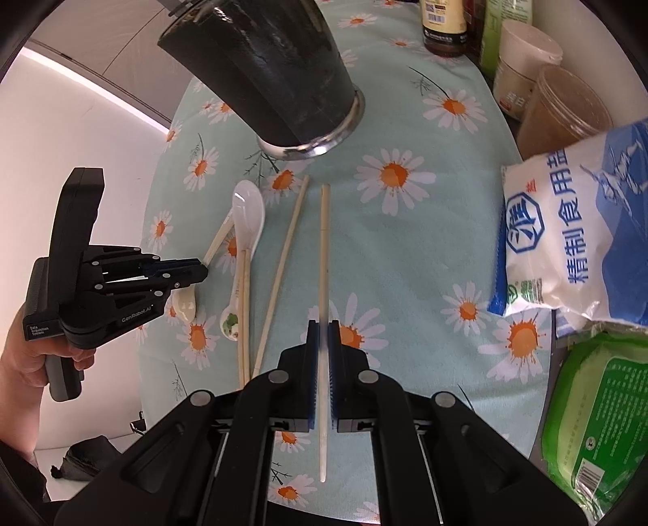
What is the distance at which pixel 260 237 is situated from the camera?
0.219m

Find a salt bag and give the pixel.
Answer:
(575, 227)

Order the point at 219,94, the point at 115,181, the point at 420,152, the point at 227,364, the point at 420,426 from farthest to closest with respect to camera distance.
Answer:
1. the point at 115,181
2. the point at 227,364
3. the point at 420,152
4. the point at 219,94
5. the point at 420,426

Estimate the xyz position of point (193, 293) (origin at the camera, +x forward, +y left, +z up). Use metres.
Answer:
(0.227, 0.129, -0.026)

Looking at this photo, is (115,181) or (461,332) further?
(115,181)

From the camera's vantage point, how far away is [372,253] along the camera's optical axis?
18.1 cm

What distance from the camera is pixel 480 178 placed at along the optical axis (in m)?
0.157

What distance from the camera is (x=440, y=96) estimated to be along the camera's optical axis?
0.575ft

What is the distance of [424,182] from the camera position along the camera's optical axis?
0.173m

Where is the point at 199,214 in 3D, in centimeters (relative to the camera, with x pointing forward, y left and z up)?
(25.6, 14.0, 6.2)

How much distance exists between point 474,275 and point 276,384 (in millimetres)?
149

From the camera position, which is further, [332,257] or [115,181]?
[115,181]

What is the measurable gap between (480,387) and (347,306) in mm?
120

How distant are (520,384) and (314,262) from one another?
0.628 ft

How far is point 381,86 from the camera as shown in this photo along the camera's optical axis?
0.199 metres

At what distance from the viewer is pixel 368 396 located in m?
0.074

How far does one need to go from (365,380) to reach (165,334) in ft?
0.893

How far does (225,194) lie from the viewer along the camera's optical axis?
0.245m
